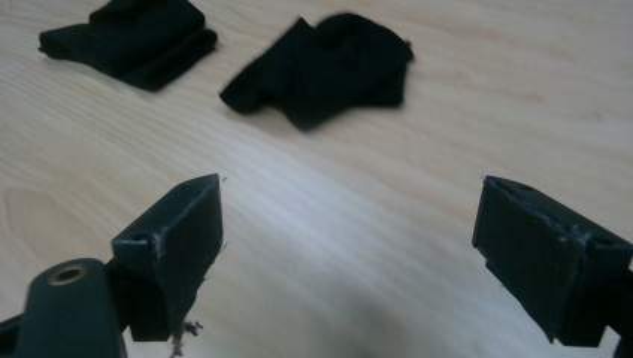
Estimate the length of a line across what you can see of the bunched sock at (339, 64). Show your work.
Real size ≈ 12.8 cm
Edge pixels: (220, 96), (409, 46)
Size in the image = √((409 - 220)² + (96 - 46)²) = 196 px
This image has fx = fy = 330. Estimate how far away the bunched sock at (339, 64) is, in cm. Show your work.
Depth = focal length × real size / size in the image = 330 × 12.8 / 196 = 21.6 cm
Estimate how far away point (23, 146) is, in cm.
20.2
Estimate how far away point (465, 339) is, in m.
0.126
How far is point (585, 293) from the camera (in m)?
0.062
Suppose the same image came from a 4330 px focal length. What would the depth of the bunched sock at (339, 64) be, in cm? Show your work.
Depth = focal length × real size / size in the image = 4330 × 12.8 / 196 = 282.8 cm
